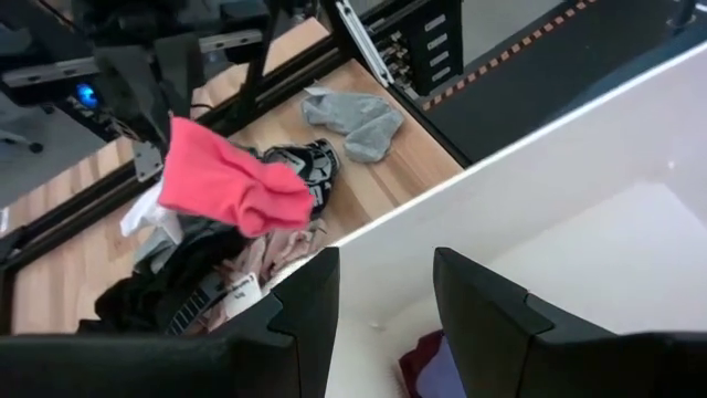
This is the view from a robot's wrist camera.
As the image shows it, is the maroon garment at pixel <415, 359> left or right of the dark black garment at pixel <138, 305>? Answer: right
hey, quick one: if someone slid the dark black garment at pixel <138, 305> over to the bright pink knitted sock, would it be getting closer to the camera or farther from it? Answer: closer
Would a person carrying the blue garment at pixel <438, 379> over to the bright pink knitted sock have to move it toward the right or the left side of the photo? Answer: left
Compared with 28 millimeters, is the bright pink knitted sock wider? Answer: yes
When the maroon garment at pixel <415, 359> is moved to the bright pink knitted sock, is the motion up or down in the image? Answer: up
Direction in the image for moving the dark black garment at pixel <138, 305> to the bright pink knitted sock? Answer up or down. Answer: up
Quick one: in the image, is the dark black garment at pixel <138, 305> down or up from the blue garment at pixel <438, 379>? Answer: up
